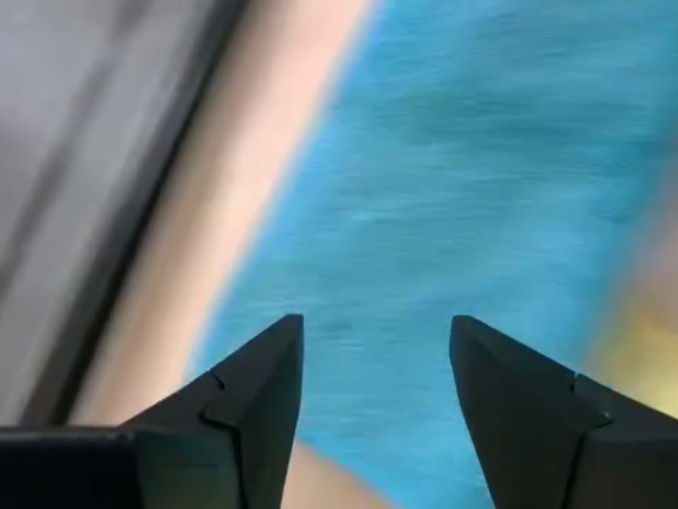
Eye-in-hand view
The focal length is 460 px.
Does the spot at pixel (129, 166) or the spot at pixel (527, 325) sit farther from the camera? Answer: the spot at pixel (129, 166)
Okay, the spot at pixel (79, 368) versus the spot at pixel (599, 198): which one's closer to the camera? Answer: the spot at pixel (599, 198)
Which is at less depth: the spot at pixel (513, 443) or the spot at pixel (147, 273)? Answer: the spot at pixel (513, 443)
